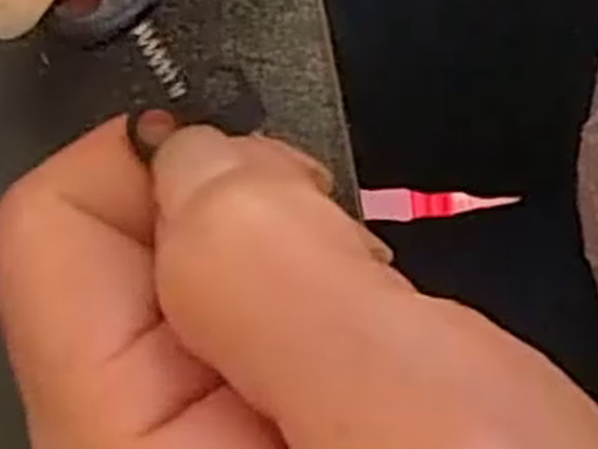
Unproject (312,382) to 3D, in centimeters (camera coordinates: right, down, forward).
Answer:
(0.1, 1.6, 10.6)

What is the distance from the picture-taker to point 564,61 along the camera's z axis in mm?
434

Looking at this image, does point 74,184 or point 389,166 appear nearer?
point 74,184

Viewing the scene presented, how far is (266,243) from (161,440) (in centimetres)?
2.6

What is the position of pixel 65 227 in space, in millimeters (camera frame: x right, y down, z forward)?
(-29, 0, 126)

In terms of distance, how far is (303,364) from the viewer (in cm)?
10.7

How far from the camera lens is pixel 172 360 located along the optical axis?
12.0cm

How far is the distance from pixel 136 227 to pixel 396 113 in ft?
1.11

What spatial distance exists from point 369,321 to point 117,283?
34 millimetres

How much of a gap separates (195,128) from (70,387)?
0.124 feet

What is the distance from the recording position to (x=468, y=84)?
449 mm

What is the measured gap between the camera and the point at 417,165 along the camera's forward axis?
1.560 feet

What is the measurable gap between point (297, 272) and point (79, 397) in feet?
0.10

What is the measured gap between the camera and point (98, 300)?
12.2 cm

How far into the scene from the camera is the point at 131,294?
0.406 feet

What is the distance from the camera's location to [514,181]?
47.0 centimetres

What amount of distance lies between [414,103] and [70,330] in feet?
1.16

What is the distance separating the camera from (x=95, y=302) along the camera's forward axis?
122mm

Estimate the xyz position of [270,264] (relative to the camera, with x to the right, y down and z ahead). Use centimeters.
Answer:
(-0.3, 0.4, 10.9)

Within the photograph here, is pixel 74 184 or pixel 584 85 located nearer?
pixel 74 184

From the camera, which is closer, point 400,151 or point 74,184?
point 74,184
